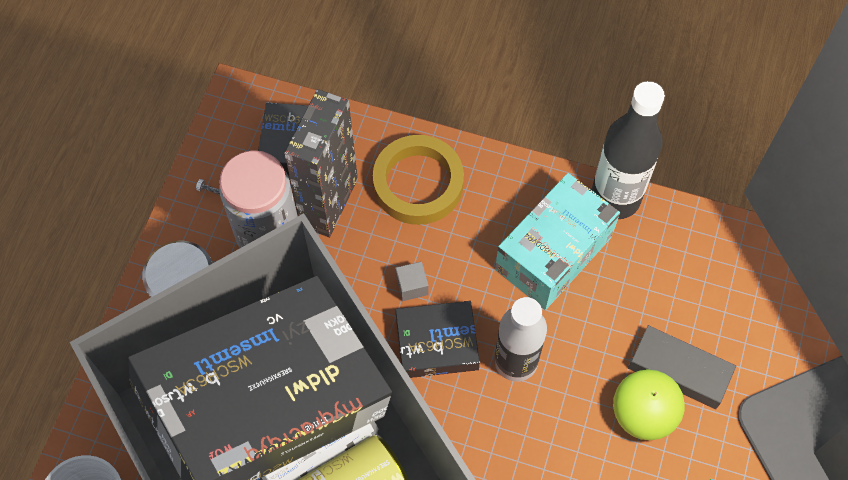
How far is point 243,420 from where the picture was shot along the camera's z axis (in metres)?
1.104

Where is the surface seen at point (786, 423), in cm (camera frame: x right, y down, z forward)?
(38.9, 19.7, 129.6)

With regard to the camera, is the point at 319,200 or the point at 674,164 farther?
the point at 674,164

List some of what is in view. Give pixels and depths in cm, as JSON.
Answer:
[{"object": "cube", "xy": [412, 281], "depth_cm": 134.2}]

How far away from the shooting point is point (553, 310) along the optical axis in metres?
1.360

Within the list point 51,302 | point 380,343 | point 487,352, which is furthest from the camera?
point 51,302

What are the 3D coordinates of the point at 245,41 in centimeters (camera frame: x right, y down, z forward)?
(-37.0, -41.1, 250.1)

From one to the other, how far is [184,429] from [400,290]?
345 mm

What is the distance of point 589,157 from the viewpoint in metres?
2.389

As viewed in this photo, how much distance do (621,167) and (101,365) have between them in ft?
1.909

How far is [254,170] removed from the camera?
1.276 meters

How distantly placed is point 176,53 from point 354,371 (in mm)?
1499

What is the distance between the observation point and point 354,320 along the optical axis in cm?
124.4

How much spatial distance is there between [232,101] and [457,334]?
1.352ft

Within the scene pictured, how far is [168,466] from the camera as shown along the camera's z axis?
4.219 ft

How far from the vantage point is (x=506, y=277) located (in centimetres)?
137.1

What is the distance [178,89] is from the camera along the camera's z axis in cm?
245.5

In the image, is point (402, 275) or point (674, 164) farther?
point (674, 164)
